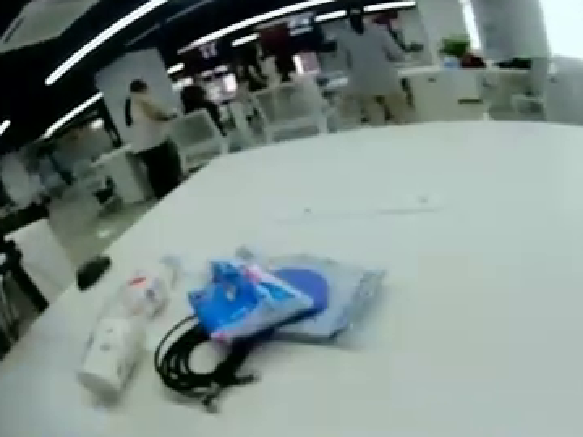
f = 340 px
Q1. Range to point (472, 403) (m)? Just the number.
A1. 0.21

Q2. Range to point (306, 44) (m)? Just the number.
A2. 3.19

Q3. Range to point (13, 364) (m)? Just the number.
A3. 0.42

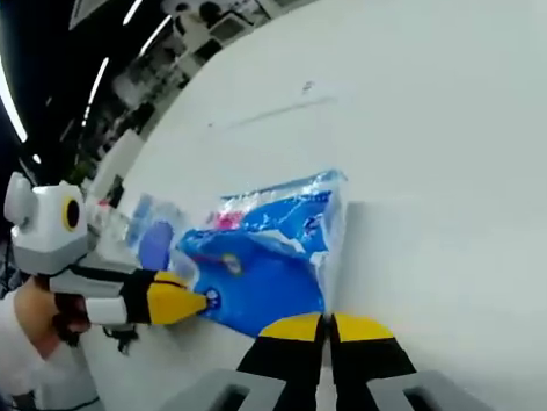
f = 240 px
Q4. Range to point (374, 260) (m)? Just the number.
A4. 0.13

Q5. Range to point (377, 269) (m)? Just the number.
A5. 0.13

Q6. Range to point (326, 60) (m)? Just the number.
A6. 0.29

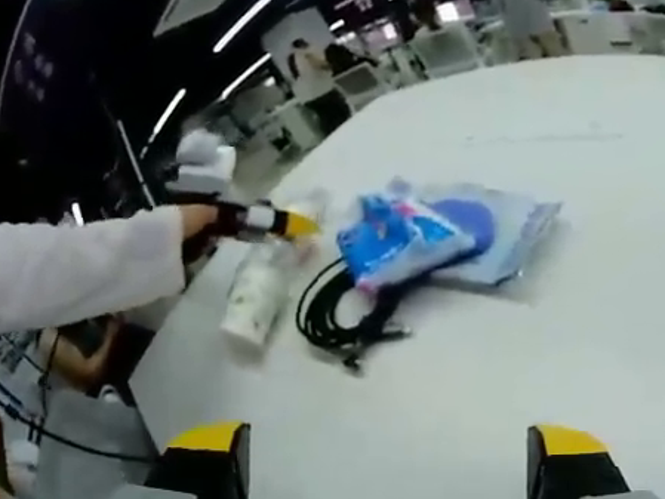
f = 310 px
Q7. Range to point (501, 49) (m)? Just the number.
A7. 2.17

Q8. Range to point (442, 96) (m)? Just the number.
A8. 0.71

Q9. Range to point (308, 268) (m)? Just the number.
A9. 0.40

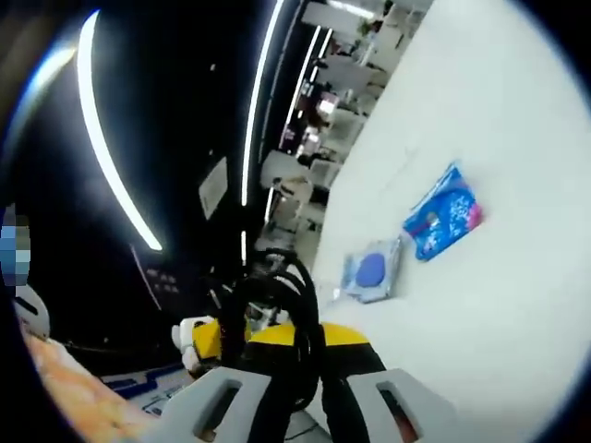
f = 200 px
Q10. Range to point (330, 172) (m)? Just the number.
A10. 2.90

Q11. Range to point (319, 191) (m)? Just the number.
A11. 3.51

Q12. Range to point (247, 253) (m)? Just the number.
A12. 5.52

